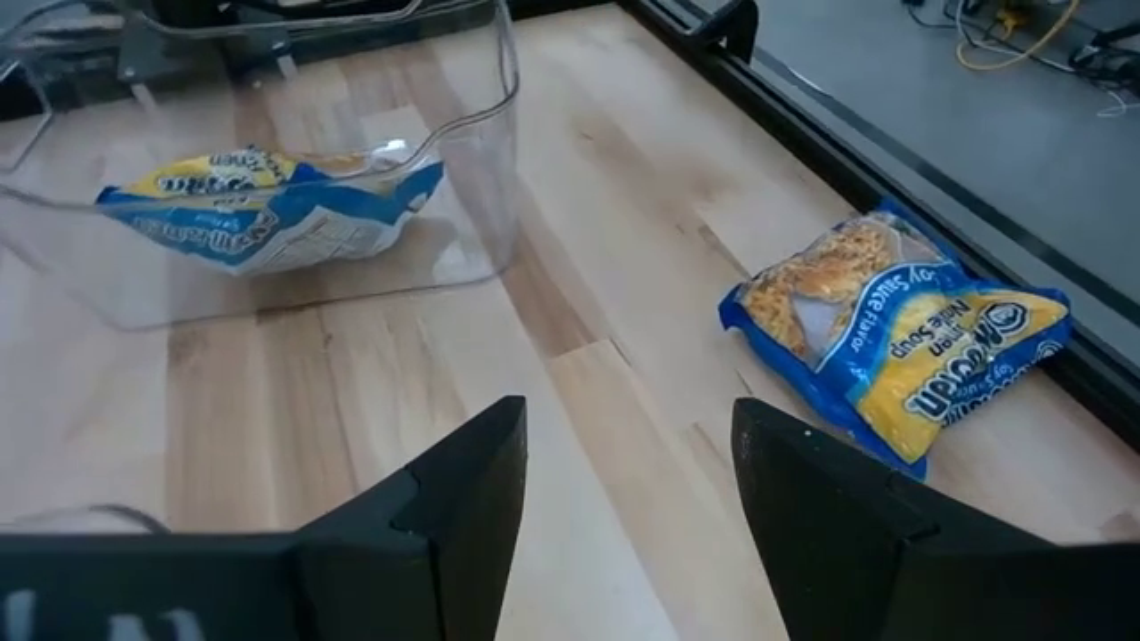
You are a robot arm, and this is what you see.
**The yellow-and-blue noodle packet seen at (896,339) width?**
That'd be about 11.0 centimeters.

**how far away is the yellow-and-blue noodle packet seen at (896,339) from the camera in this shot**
Close to 26.5 centimeters.

